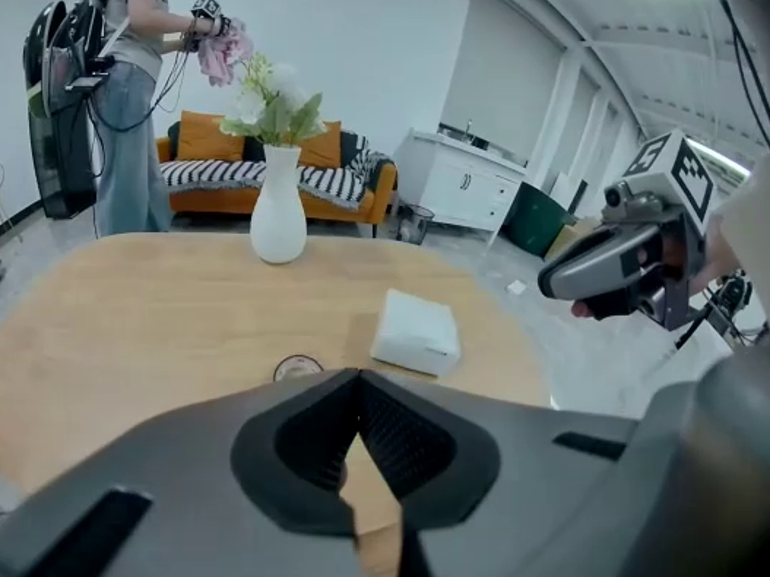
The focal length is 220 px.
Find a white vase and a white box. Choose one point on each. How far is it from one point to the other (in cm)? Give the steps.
White vase: at (278, 219), depth ≈ 34.3 cm
White box: at (418, 333), depth ≈ 25.1 cm
Offset across the image ≈ 25.4 cm
Depth offset = 34.3 − 25.1 = 9.2 cm
Distance = √(offset across the image² + depth offset²) = √(25.4² + 9.2²) = 27.0 cm
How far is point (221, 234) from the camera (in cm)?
43.0
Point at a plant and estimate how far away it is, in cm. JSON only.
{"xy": [272, 110], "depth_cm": 24.3}
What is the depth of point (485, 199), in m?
1.717
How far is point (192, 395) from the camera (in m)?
0.180
